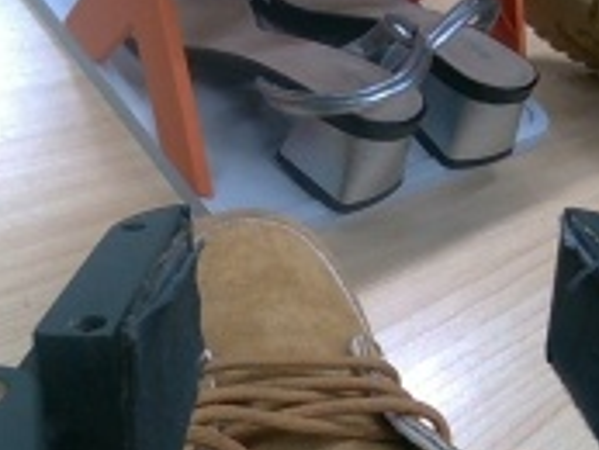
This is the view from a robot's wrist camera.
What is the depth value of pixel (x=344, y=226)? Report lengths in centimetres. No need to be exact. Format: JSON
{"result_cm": 37}
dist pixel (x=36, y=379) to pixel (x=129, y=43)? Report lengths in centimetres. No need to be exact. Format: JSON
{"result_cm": 36}
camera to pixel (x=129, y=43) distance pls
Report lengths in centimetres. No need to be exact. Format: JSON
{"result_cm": 42}
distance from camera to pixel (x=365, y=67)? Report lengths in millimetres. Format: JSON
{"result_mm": 360}
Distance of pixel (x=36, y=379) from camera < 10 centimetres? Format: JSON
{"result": true}
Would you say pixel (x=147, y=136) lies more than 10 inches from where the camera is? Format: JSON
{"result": true}
